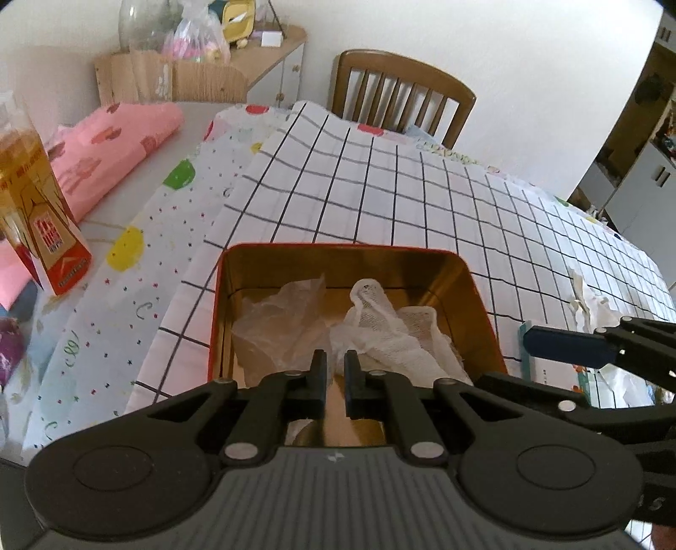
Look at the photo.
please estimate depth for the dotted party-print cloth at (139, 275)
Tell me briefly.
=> The depth is 24.4 cm.
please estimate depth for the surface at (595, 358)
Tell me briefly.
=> The depth is 13.4 cm.
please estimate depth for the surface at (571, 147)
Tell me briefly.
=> The depth is 96.5 cm.
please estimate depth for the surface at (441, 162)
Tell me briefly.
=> The depth is 44.3 cm.
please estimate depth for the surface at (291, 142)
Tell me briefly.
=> The depth is 37.3 cm.
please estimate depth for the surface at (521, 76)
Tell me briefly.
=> The depth is 80.5 cm.
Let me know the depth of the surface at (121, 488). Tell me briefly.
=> It's about 4.0 cm away.
